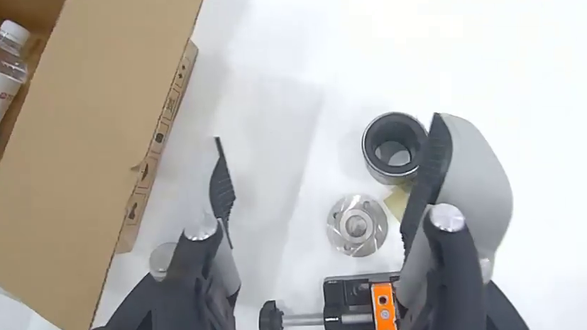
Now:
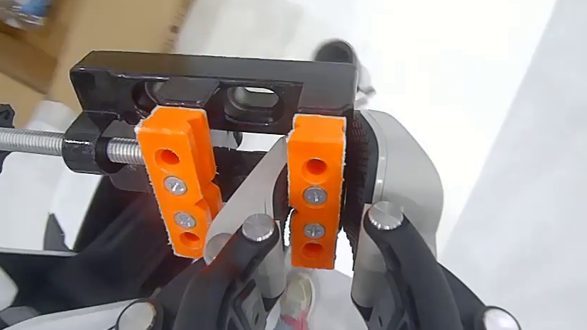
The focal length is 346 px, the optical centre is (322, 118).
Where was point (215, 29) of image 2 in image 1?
[215, 132]
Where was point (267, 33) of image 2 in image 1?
[286, 126]
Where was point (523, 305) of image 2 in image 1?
out of view
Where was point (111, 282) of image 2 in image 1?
out of view
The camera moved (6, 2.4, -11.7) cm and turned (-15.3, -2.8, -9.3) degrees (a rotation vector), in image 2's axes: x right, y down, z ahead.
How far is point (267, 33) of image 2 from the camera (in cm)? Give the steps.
In image 1: (286, 126)
Lens distortion: small
With the camera's turn undone = (286, 126) rotated by (15.3, 2.8, 9.3) degrees = (309, 28)
Shift in x = 309 − 267 = 42 px
Pixels from centre = 309 − 322 = -13 px
Depth = (focal length × move right − pixels from centre × move ahead) / shift = (346 × 6 − (-13) × (-11.7)) / 42 = (2076 − 152.1) / 42 = 1923.9 / 42 = 45.8 cm
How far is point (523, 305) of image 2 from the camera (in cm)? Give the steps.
In image 1: out of view, so can't triangulate
Estimated depth ≈ 97.3 cm
